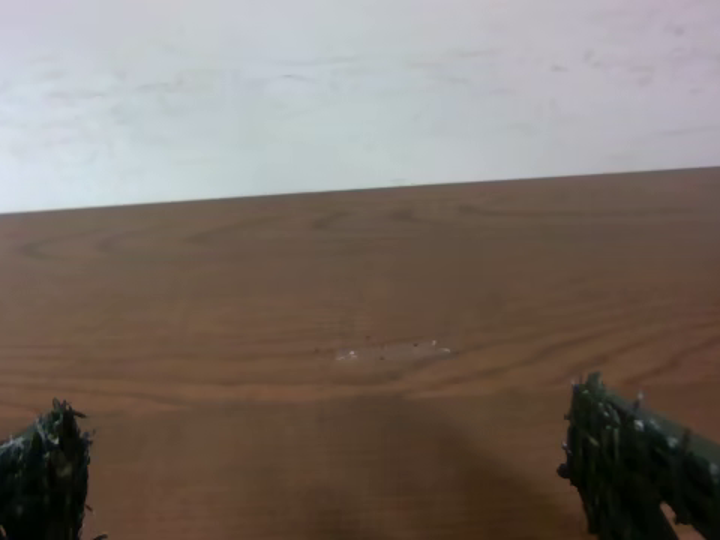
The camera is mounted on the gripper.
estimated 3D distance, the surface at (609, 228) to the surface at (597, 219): 0.8 in
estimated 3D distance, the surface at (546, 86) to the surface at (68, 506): 23.9 in
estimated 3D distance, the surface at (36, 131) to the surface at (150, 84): 6.0 in
